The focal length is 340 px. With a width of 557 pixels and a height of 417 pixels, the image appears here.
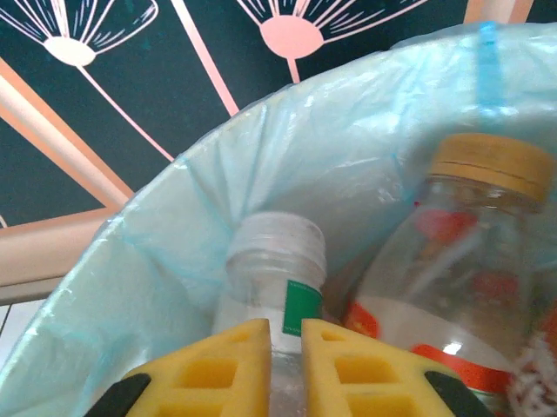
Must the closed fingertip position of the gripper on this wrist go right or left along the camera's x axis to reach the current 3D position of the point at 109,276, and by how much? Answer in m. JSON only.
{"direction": "left", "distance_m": 0.055}

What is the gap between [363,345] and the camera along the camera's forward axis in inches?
2.89

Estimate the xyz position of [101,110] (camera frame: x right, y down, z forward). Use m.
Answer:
(-0.141, -0.081, 0.271)

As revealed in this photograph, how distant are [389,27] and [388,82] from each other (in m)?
0.142

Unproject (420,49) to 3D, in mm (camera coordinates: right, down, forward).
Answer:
(48, -54, 114)

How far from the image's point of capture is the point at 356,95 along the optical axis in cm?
11.9

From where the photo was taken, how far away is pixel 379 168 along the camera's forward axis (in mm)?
141

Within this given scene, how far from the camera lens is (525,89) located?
11.9cm

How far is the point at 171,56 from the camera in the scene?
23.7 centimetres

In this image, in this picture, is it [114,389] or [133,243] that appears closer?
[114,389]

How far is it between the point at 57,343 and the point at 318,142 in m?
0.104

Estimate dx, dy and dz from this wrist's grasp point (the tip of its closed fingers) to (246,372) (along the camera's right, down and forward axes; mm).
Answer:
(-8, -4, -29)

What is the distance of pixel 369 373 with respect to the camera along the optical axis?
0.071m

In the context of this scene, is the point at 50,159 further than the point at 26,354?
Yes

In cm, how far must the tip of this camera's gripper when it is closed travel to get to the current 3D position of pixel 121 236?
6.0

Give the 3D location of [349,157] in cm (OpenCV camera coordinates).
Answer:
(2.8, -2.1, 13.6)

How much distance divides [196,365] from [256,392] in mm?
17

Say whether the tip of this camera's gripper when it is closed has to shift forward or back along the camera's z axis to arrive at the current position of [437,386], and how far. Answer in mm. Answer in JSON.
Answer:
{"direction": "back", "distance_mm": 35}

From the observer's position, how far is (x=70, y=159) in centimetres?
31.3

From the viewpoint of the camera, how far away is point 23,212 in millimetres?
375

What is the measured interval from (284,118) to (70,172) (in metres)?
0.291

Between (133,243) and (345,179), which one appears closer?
(133,243)

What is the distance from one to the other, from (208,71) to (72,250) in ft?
1.093

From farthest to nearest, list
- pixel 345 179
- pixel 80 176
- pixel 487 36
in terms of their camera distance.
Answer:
pixel 80 176
pixel 345 179
pixel 487 36

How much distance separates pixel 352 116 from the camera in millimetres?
123

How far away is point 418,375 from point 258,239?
0.087m

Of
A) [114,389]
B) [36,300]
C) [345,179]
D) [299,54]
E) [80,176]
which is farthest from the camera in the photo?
[36,300]
